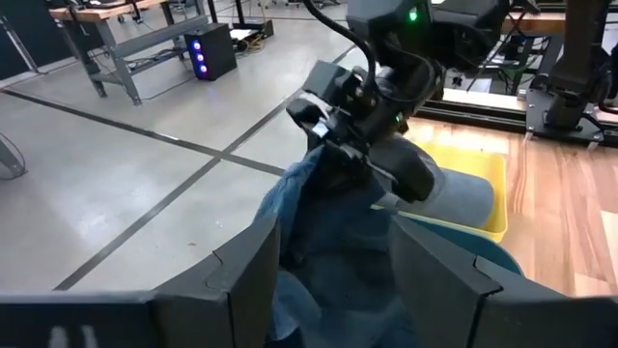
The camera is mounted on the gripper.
tool tip to the hat at [456, 198], distance please
I need it in centimeters. Just the number.
=> 41.2
